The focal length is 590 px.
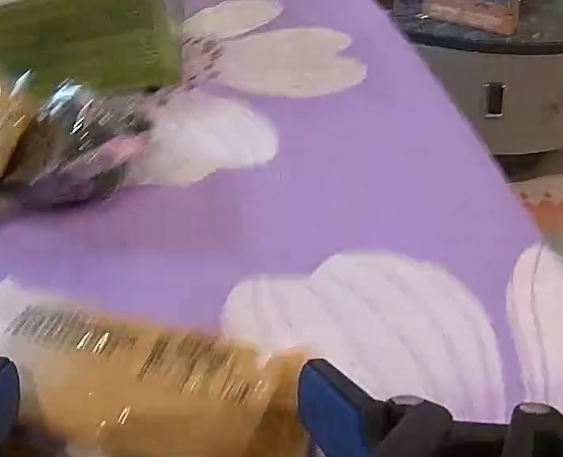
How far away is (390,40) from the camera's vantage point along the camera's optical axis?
34.0cm

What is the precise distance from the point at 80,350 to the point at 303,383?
0.066 m

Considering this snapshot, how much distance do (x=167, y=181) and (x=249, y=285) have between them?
0.242ft

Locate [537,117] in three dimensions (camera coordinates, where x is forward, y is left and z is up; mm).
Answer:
(828, -397, 165)

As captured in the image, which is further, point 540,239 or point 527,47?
point 527,47

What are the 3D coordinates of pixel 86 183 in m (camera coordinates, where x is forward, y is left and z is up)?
(0.217, 0.075, 0.018)

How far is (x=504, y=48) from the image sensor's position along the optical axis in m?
0.755

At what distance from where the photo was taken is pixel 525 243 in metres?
0.205

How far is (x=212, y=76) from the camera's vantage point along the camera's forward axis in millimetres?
321

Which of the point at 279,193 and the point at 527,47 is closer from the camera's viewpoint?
the point at 279,193

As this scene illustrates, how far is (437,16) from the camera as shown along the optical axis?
80.9 cm

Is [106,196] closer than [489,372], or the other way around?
[489,372]

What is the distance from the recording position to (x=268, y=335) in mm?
182

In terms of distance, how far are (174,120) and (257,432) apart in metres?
0.187

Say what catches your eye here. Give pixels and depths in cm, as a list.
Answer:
- yellow packet [161, 400]: 14.2 cm

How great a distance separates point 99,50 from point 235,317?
7.06 inches

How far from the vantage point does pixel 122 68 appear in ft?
0.981

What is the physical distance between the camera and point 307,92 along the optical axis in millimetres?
298
